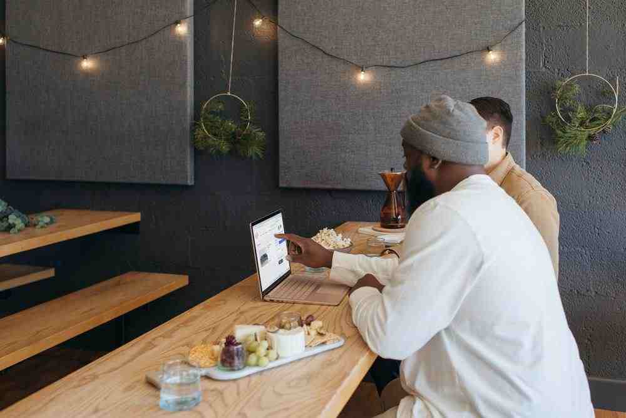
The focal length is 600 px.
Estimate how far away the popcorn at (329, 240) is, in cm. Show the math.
Edge pixels: (318, 231), (348, 247)
Physical size ≈ 13.9 cm
Apparent size = sqrt((348 - 318)^2 + (247 - 231)^2) = 34 px
Distance from the camera = focal length * physical size / apparent size = 600 * 13.9 / 34 = 245.3 cm
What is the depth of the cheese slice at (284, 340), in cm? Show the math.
Edge pixels: (270, 341), (305, 341)
Physical size ≈ 8.0 cm
Apparent size = 305 - 270 = 35 px
Distance from the camera = focal length * physical size / apparent size = 600 * 8.0 / 35 = 137.1 cm
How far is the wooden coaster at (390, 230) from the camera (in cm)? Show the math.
Edge pixels: (371, 228), (403, 231)
Physical size ≈ 15.1 cm
Apparent size = sqrt((403 - 371)^2 + (231 - 228)^2) = 32 px
Distance from the camera = focal length * physical size / apparent size = 600 * 15.1 / 32 = 283.1 cm
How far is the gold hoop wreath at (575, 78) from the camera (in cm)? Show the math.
Edge pixels: (554, 101), (618, 101)
Physical size ≈ 30.9 cm
Apparent size = 618 - 554 = 64 px
Distance from the camera = focal length * physical size / apparent size = 600 * 30.9 / 64 = 289.7 cm
